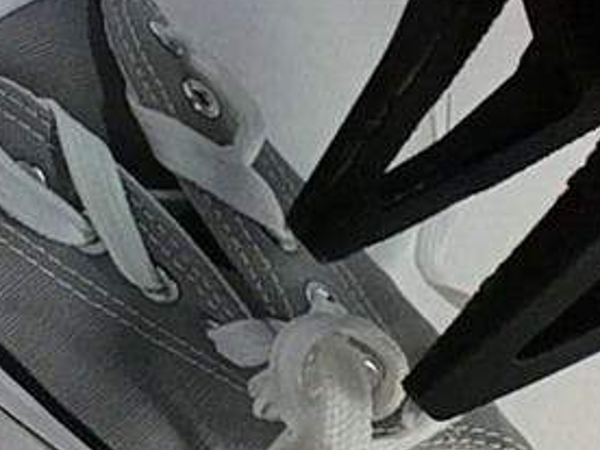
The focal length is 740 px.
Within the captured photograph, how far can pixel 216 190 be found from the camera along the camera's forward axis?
0.138 metres

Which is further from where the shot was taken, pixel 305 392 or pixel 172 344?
pixel 172 344

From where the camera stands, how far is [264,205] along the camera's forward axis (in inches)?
5.59

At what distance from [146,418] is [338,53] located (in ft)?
0.469

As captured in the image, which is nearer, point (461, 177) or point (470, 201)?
point (461, 177)

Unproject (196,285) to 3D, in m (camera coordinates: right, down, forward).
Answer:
(-0.019, 0.011, 0.135)

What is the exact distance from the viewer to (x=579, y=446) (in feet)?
0.820

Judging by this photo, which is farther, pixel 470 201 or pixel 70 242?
pixel 470 201

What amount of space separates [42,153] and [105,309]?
33 millimetres

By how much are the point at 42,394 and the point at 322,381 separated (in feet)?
0.201

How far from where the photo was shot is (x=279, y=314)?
135mm

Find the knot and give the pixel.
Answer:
[318,370]

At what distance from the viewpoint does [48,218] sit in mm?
135

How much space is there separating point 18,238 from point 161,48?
49 millimetres

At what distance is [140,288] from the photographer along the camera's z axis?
0.469 ft

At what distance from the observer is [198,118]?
14.4 cm

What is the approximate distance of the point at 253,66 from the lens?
0.725 feet

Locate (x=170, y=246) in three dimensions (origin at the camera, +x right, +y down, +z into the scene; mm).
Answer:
(-24, 4, 134)
